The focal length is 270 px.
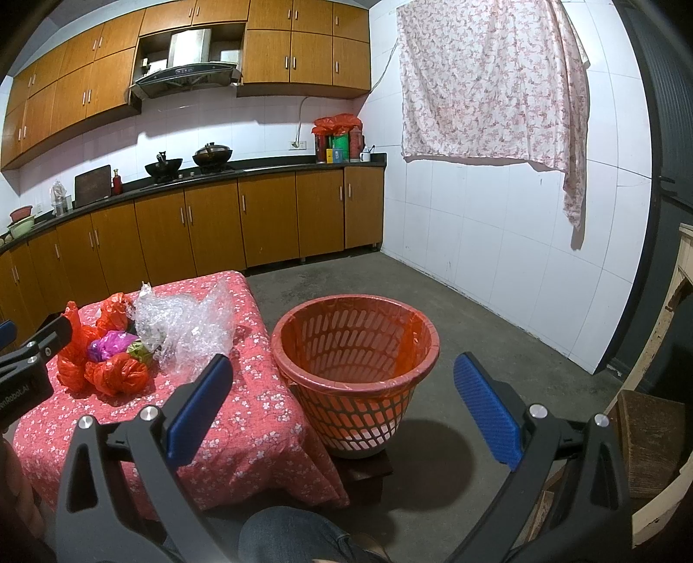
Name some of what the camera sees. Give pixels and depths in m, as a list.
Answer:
- orange slotted basket (355, 363): 0.609 m
- flowered sheet (489, 82): 0.960 m

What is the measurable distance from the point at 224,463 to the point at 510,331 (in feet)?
4.692

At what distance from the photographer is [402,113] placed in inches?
66.15

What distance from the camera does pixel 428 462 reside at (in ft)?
2.074

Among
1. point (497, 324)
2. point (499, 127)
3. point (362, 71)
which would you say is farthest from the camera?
point (362, 71)

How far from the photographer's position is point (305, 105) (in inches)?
81.06

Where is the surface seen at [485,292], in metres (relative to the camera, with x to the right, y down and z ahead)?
(0.835, 0.056, 1.435)

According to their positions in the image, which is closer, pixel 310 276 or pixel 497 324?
pixel 497 324

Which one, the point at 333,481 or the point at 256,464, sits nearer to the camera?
the point at 256,464

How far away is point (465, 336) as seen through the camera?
1.220m

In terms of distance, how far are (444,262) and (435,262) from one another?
0.314 feet

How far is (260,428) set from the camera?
0.867 feet

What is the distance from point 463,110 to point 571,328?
4.350 ft

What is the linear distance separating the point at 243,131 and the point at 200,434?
2450 millimetres

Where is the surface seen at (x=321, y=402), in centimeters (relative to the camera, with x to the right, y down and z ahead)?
(-3.4, 17.1, 35.4)

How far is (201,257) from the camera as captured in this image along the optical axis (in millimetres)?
1687

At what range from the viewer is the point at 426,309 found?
1.475 m

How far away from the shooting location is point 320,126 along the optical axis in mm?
2090
